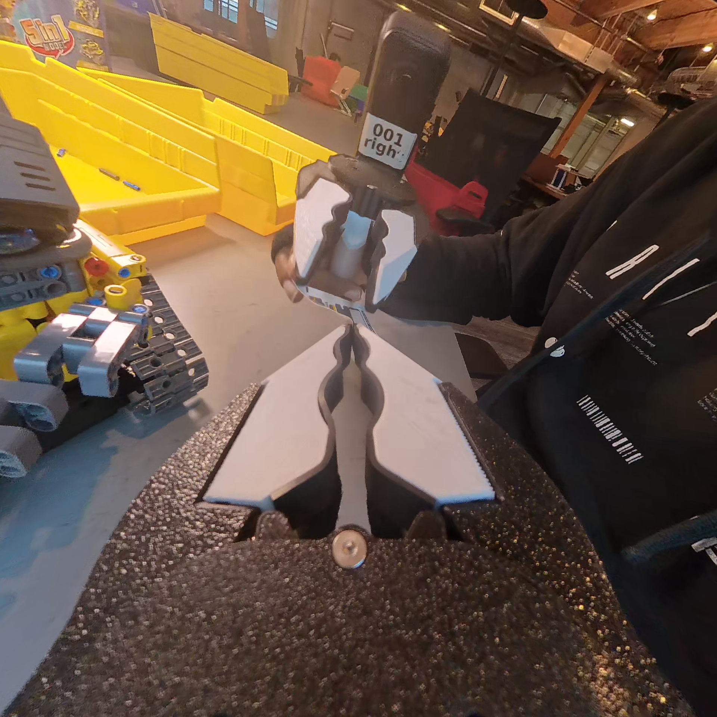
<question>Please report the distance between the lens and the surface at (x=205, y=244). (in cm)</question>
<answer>That's 37.2 centimetres.</answer>
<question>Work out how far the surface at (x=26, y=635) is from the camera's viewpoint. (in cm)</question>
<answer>It's about 12.0 centimetres away.</answer>
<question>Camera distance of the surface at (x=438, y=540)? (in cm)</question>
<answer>Maybe 5.7 centimetres.</answer>
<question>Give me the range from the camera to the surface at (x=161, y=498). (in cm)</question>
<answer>The camera is 6.3 centimetres from the surface at (x=161, y=498).</answer>
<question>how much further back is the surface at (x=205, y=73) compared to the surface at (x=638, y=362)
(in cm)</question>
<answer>About 55.3 centimetres.</answer>
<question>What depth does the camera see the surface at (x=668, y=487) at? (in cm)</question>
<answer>The surface at (x=668, y=487) sits about 16.9 centimetres away.</answer>
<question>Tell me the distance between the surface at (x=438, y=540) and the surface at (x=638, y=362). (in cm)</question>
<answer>Just about 22.7 centimetres.</answer>
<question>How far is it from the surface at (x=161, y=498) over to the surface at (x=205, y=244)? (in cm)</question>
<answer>approx 38.3 centimetres</answer>
